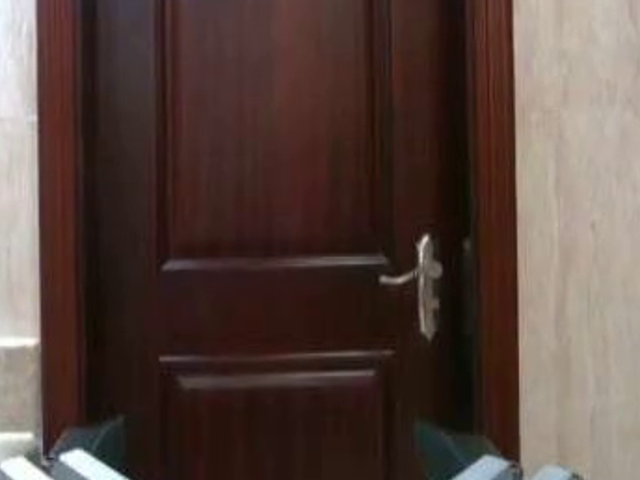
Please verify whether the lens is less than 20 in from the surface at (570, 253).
No
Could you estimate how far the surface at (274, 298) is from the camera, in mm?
1137
